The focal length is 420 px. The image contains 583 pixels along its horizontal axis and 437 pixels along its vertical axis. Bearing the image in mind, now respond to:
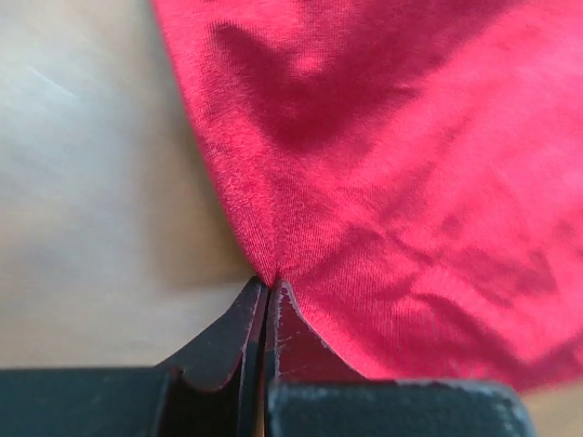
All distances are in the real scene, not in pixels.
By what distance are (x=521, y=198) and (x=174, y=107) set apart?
0.133m

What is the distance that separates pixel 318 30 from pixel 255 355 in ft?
0.311

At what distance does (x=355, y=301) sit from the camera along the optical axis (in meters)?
0.162

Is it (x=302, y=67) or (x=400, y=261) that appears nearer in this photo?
(x=302, y=67)

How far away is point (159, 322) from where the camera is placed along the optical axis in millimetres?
157

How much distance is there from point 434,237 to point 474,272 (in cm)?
2.7

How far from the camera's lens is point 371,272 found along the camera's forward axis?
159 mm

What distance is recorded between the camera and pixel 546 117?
0.153m

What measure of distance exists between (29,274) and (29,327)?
0.071 feet

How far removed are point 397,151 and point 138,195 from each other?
88mm

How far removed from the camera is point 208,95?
0.410 ft

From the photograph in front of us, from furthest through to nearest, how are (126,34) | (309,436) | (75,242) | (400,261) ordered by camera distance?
(400,261) > (75,242) > (126,34) > (309,436)

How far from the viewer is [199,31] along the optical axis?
118mm

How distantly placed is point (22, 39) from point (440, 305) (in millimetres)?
170

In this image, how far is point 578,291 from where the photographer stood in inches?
7.39

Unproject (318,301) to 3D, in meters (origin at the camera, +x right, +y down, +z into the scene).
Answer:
(0.010, 0.031, 0.157)

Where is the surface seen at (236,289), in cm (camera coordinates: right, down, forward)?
(-2.1, 2.6, 15.8)

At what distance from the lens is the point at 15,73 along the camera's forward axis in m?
0.117

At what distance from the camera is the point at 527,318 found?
186 mm

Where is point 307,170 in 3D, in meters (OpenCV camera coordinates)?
(0.005, -0.016, 0.140)

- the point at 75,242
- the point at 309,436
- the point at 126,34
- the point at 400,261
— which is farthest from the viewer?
the point at 400,261

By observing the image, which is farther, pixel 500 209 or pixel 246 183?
pixel 500 209

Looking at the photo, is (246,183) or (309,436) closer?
(309,436)
